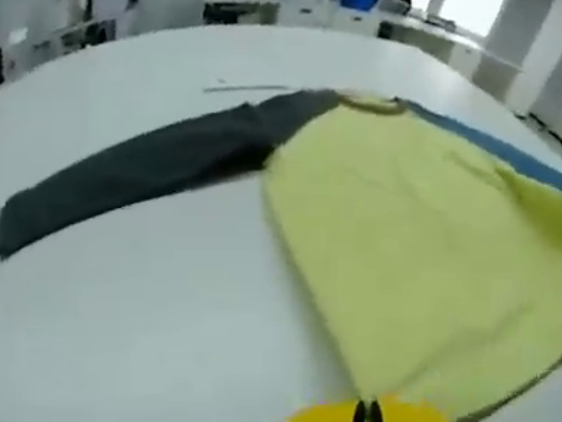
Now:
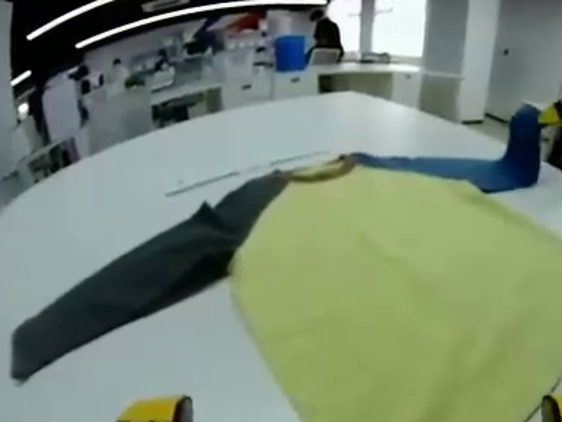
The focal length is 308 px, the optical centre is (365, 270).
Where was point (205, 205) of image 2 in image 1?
[247, 105]
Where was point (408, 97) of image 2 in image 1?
[463, 69]
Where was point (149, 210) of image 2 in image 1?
[184, 94]
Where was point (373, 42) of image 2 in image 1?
[442, 8]
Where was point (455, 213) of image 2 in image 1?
[495, 190]
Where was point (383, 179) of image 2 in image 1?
[433, 134]
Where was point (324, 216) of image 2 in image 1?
[369, 148]
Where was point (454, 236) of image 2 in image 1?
[491, 211]
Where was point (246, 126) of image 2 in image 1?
[302, 43]
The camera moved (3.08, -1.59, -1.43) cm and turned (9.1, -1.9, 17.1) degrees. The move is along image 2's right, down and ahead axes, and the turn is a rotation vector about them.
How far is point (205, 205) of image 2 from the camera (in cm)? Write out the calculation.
Same point in image 1: (247, 105)
Lens distortion: too large to triangulate
Estimated depth ≈ 33.6 cm
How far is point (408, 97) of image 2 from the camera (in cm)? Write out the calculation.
Same point in image 1: (463, 69)
Lens distortion: too large to triangulate
Estimated depth ≈ 276.9 cm
